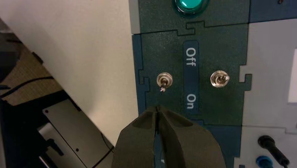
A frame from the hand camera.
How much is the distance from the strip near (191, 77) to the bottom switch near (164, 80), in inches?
~1.1 inches
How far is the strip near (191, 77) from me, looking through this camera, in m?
~0.158 meters
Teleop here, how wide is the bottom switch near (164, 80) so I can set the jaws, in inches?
~0.7 inches
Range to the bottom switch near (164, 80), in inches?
~6.4 inches
